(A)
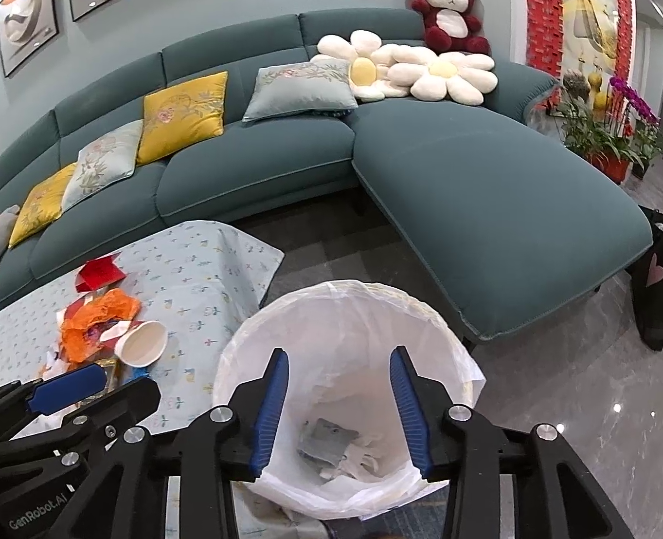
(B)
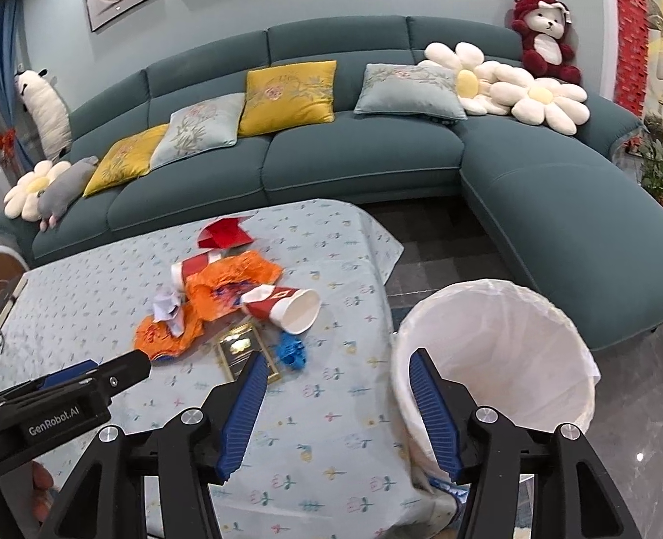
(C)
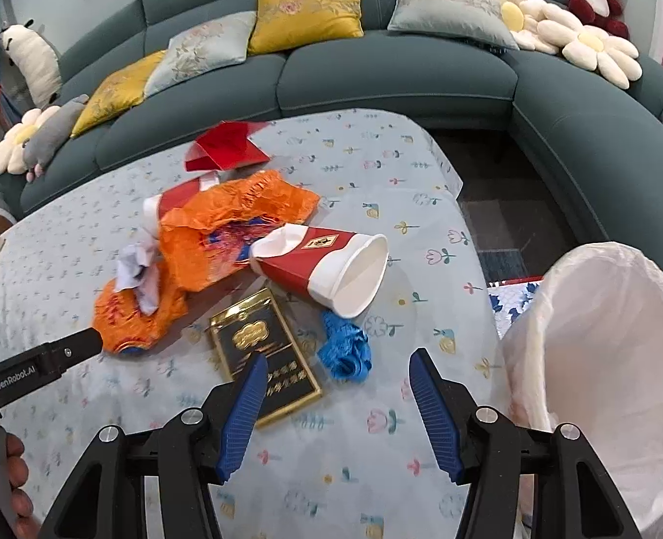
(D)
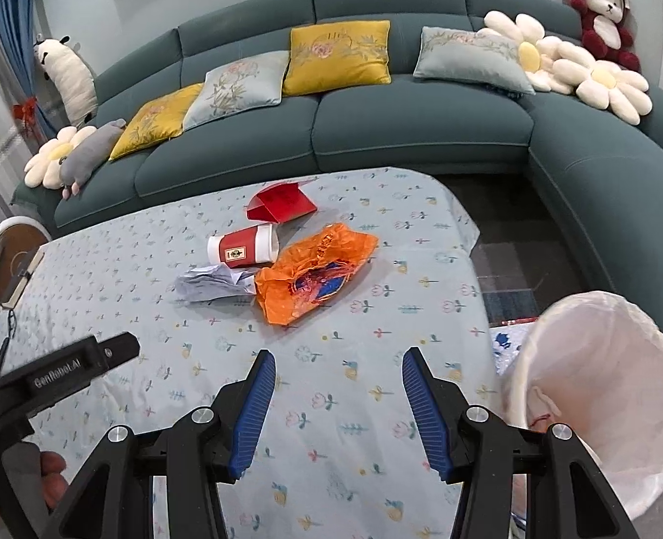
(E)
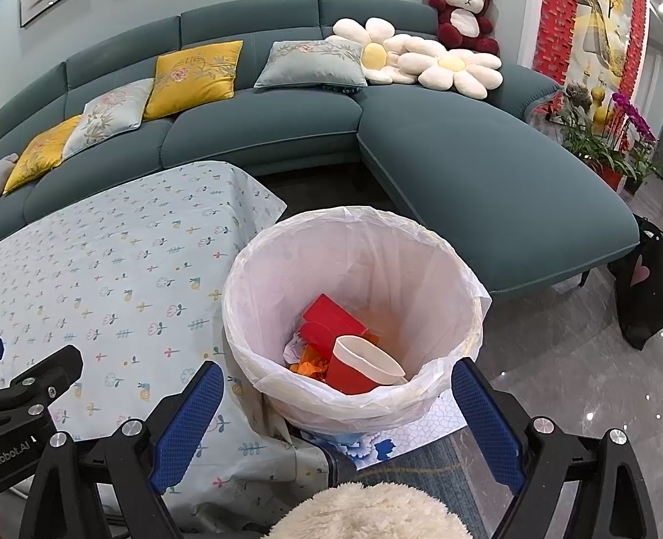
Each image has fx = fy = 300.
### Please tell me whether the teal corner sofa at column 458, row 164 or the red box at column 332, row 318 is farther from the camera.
teal corner sofa

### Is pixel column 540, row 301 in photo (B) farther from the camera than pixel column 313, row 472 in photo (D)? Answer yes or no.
yes

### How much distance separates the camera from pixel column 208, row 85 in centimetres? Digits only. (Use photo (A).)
105.0

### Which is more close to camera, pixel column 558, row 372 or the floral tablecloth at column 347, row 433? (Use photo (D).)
floral tablecloth at column 347, row 433

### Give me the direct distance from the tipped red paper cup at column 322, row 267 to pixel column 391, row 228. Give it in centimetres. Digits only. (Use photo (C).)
10.5

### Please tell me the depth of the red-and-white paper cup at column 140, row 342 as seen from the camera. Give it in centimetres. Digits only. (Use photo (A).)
30.5

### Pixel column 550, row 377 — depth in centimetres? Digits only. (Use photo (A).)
64.0

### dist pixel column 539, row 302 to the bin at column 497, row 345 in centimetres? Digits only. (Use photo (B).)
10.8

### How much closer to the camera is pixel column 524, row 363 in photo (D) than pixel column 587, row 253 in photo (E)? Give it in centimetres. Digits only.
30.7

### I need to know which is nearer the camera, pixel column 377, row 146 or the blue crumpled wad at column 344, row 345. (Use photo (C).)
blue crumpled wad at column 344, row 345

